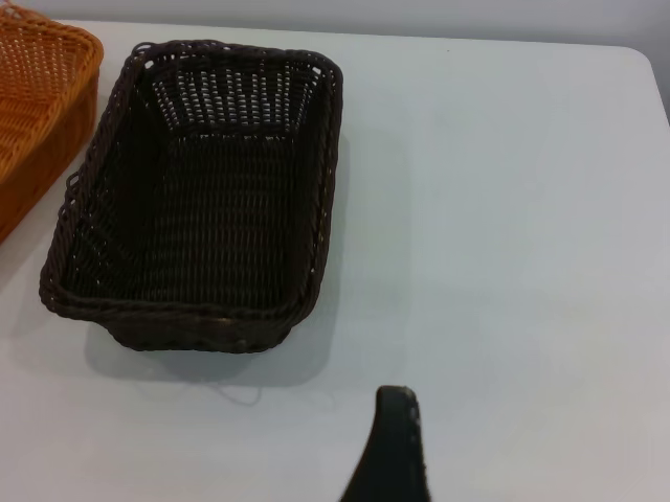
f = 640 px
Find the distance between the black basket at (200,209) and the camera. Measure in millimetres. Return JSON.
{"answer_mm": 571}
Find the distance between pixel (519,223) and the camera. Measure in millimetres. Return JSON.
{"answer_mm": 570}
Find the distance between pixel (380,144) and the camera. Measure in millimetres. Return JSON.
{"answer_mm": 624}
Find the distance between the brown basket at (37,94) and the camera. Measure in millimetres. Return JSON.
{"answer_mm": 641}
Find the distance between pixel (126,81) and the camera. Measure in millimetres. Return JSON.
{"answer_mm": 542}
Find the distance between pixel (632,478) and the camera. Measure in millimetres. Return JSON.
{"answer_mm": 449}
